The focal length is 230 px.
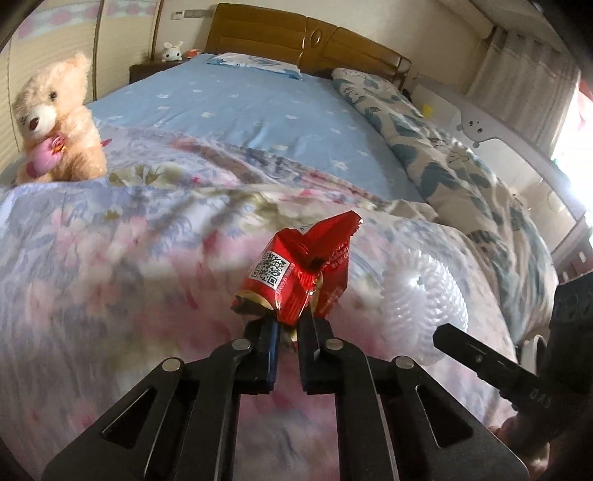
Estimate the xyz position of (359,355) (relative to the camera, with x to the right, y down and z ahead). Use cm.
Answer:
(2.6, 3.9, 7.0)

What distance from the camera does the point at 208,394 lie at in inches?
2.11

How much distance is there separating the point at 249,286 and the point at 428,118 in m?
1.900

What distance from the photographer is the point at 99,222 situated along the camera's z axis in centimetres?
15.7

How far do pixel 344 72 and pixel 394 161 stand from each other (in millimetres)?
1289

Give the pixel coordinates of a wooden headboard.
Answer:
(308, 41)

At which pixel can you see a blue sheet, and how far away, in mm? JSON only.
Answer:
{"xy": [259, 104], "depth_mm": 683}

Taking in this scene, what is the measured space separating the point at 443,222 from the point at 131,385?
557 millimetres

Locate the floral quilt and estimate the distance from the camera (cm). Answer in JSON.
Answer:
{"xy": [93, 266], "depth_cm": 13.1}

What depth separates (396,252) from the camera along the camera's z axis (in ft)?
0.747

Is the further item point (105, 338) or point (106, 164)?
point (106, 164)

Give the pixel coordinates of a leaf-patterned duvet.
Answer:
(445,159)

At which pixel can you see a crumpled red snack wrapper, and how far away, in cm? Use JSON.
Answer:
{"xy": [297, 274], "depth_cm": 10.7}

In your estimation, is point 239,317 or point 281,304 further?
point 239,317

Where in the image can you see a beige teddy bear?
(56, 122)

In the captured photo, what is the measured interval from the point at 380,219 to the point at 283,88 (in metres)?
1.009

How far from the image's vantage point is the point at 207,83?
30.05 inches

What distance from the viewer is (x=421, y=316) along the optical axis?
0.125 metres

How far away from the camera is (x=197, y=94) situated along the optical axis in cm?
63.8

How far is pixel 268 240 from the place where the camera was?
19.4cm

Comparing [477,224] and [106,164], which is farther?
[477,224]

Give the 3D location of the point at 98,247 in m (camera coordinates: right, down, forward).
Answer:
(-0.154, 0.003, 0.143)

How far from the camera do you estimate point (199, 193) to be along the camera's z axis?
0.214 meters
